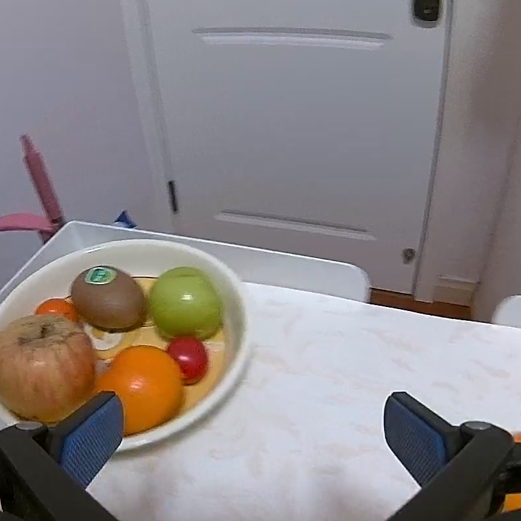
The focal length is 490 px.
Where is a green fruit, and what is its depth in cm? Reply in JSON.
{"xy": [183, 298], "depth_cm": 32.5}
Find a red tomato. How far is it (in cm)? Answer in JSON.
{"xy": [186, 352], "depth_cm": 31.3}
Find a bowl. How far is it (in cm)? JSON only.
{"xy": [143, 257], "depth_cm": 40.1}
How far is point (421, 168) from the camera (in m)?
1.18
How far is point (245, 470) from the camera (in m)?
0.28
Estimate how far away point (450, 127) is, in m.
1.08
